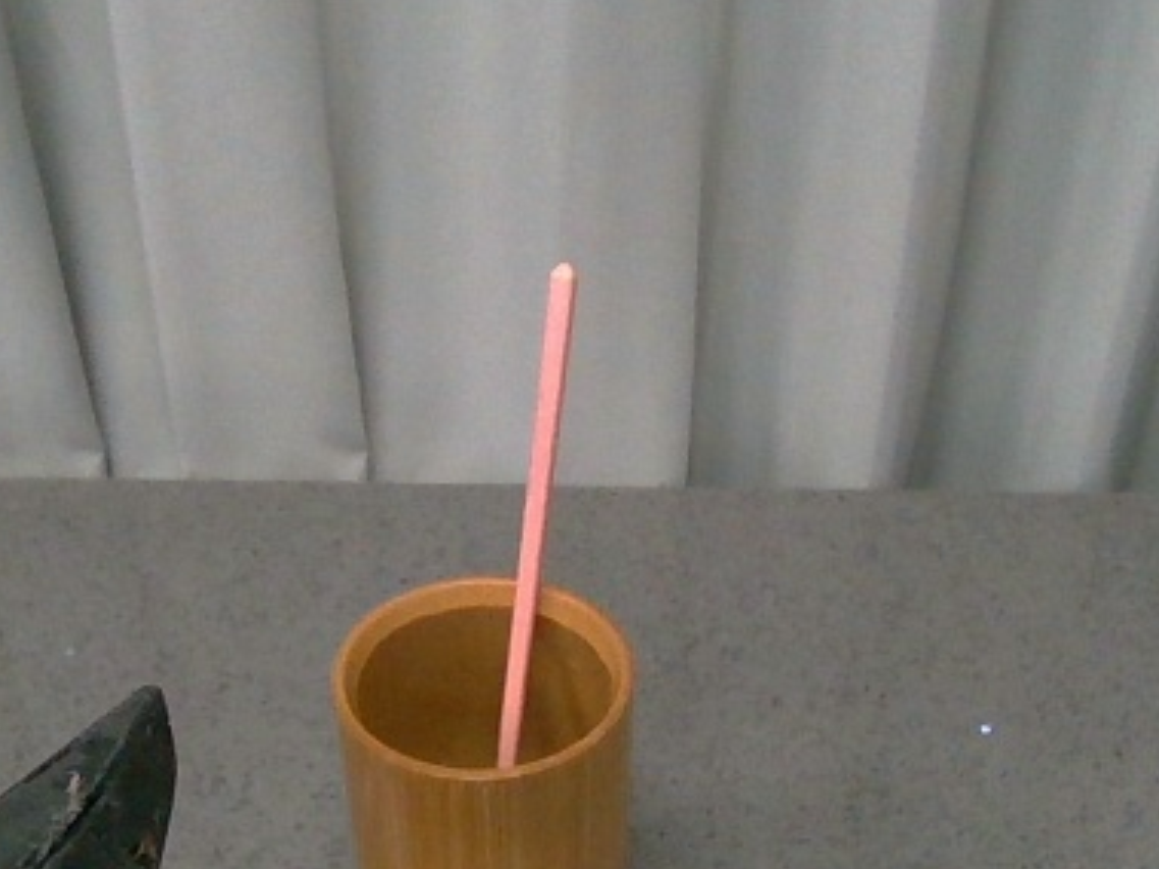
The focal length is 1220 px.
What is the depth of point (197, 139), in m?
0.546
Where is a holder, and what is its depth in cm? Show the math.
Location: (484, 830)
Edges: (353, 827), (625, 827)
Span in pixels = 625 − 353 = 272 px
True span ≈ 7.5 cm
Distance = focal length × true span / span in pixels = 1220 × 7.5 / 272 = 33.6 cm
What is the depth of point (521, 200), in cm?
58.1
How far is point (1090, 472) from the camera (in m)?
0.662
